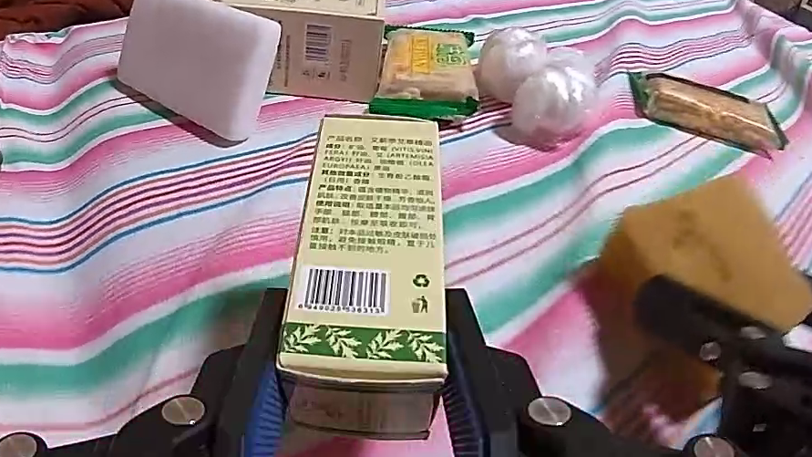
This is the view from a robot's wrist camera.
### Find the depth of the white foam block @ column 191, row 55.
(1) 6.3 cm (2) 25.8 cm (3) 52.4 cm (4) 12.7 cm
2

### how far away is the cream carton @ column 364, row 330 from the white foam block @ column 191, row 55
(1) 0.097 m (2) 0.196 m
2

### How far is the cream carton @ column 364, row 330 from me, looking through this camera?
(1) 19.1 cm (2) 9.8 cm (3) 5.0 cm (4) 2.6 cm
2

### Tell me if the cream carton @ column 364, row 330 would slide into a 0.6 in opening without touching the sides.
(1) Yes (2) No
2

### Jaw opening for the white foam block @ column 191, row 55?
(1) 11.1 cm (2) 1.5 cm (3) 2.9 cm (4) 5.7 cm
4

